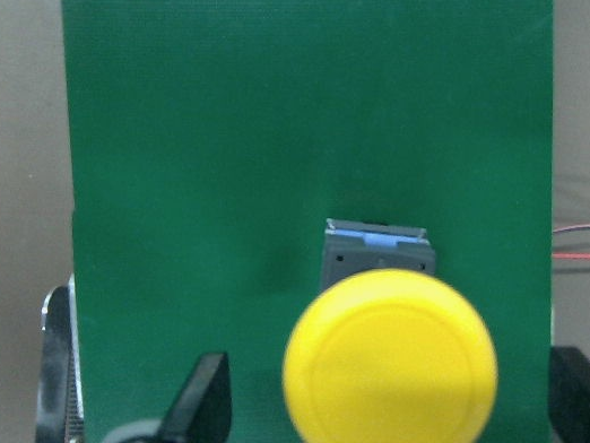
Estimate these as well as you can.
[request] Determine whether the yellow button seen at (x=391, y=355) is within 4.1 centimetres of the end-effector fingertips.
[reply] Yep
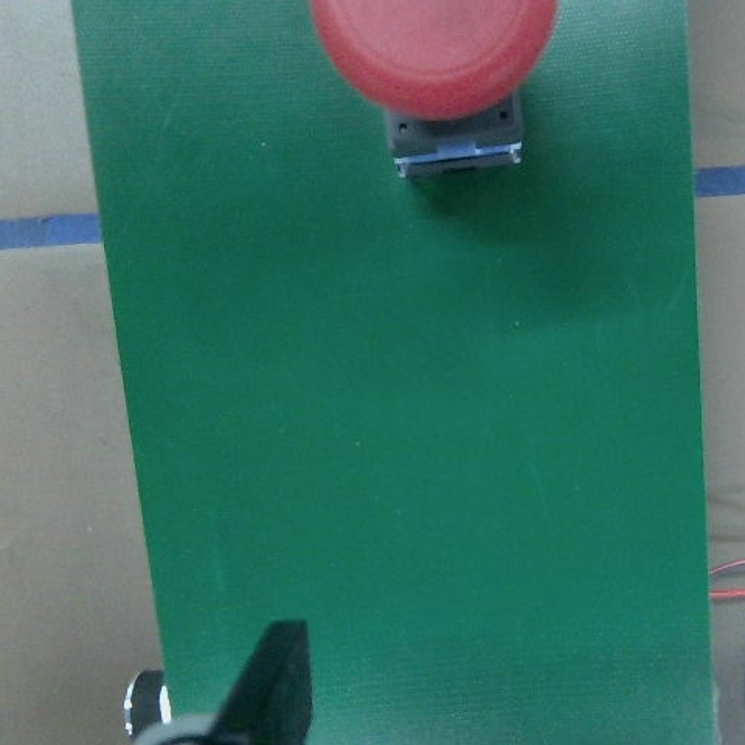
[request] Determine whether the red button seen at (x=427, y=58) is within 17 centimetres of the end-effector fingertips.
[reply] Yep
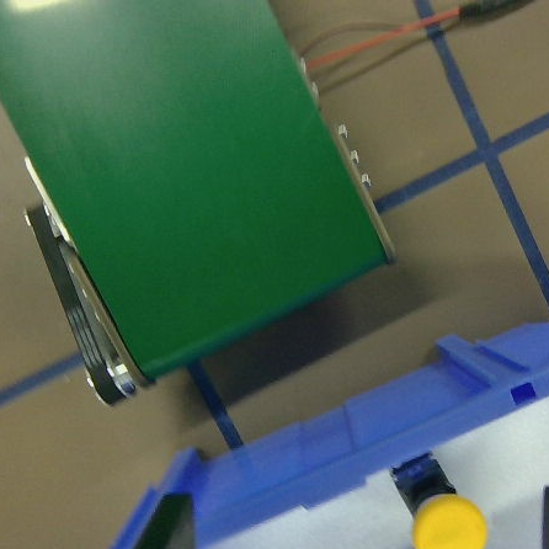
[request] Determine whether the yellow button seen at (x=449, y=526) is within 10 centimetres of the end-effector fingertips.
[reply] Nope
